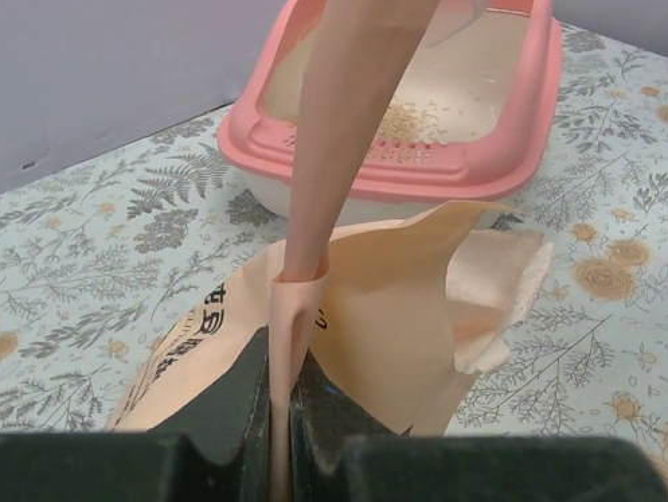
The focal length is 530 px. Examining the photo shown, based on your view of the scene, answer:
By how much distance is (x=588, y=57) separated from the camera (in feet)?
2.356

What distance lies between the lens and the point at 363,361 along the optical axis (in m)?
0.143

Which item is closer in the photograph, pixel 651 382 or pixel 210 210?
pixel 651 382

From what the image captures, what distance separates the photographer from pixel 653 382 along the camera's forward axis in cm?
37.3

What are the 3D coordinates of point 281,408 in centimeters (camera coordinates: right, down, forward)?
(-1.0, 3.0, 9.9)

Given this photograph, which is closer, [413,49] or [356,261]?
[413,49]

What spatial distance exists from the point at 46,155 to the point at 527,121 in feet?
1.746

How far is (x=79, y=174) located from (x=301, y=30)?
299 mm

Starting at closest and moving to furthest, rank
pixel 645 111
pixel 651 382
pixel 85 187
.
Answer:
pixel 651 382
pixel 85 187
pixel 645 111

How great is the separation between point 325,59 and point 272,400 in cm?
6.2

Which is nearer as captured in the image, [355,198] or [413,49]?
[413,49]

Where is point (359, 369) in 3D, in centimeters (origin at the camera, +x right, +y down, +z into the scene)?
(0.7, 3.2, 14.3)

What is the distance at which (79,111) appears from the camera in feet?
2.015

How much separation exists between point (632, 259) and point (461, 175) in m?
0.174

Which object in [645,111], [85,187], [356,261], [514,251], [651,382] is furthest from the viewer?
[645,111]

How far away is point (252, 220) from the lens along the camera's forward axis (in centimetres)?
51.6

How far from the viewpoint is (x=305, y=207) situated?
9.5 centimetres

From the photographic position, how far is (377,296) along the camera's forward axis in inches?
5.56

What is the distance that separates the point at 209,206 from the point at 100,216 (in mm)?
116

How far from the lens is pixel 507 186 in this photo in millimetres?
404

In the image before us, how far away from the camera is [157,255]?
0.488m

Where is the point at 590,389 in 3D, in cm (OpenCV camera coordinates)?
(17.6, 9.5, 37.1)

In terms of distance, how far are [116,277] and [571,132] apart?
0.495 meters
